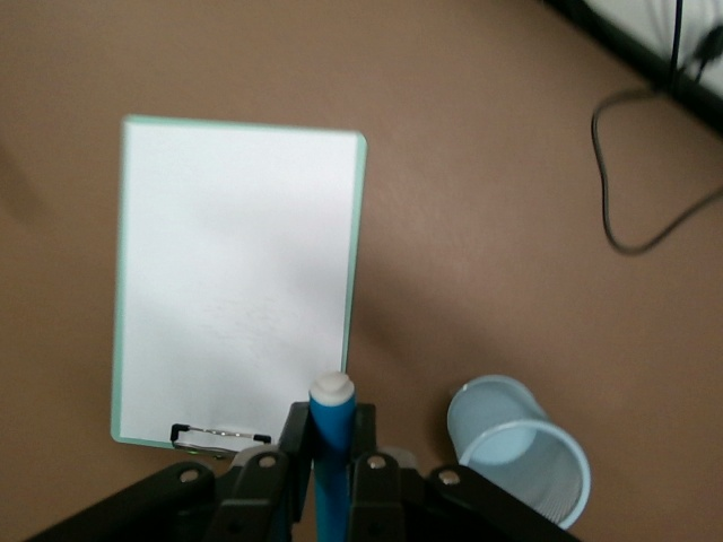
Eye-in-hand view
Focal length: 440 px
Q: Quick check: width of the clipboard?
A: about 221 mm
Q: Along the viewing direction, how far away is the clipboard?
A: about 396 mm
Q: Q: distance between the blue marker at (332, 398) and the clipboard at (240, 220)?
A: about 285 mm
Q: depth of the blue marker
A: about 146 mm
